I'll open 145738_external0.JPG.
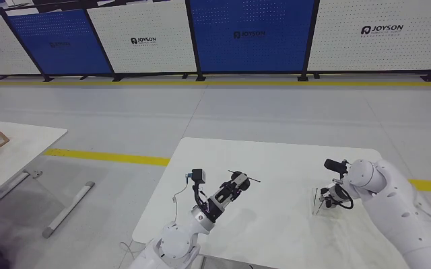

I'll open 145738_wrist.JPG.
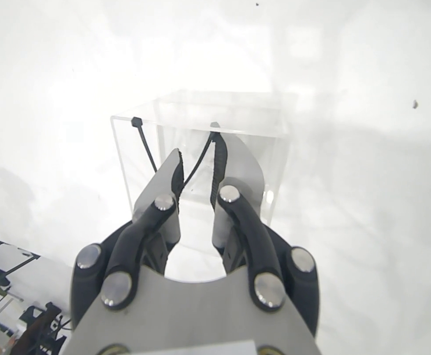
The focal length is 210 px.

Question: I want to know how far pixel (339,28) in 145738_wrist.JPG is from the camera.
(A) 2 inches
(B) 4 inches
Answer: (B) 4 inches

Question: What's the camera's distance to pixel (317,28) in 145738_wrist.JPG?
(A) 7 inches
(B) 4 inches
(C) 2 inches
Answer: (B) 4 inches

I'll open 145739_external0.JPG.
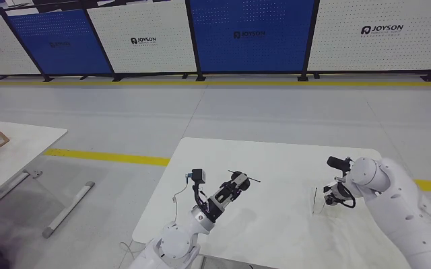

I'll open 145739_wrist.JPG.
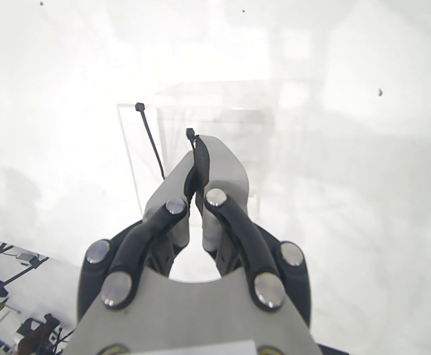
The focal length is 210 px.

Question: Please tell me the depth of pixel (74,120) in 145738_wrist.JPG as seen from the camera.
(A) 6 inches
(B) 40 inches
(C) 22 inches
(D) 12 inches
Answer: (A) 6 inches

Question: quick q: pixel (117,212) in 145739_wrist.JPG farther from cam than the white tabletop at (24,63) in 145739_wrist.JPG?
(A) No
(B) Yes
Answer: (B) Yes

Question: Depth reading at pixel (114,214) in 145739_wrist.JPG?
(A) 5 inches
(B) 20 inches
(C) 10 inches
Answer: (C) 10 inches

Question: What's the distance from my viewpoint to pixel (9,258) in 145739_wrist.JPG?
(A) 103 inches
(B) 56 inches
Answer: (A) 103 inches

